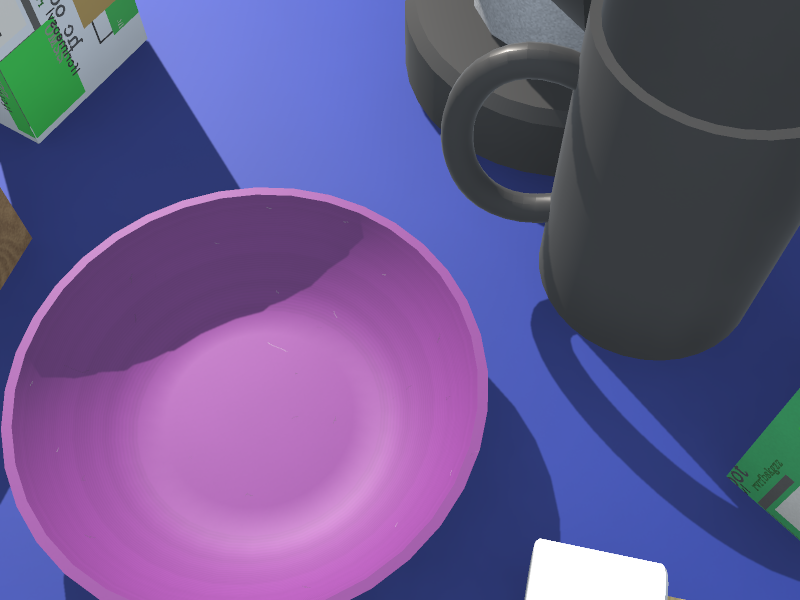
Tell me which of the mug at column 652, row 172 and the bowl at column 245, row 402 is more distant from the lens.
bowl

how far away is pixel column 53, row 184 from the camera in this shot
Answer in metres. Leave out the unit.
0.352

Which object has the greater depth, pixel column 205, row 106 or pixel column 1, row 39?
pixel column 205, row 106

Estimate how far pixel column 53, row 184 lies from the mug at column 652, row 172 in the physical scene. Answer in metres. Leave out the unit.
0.227

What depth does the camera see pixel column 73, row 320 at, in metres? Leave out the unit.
0.295

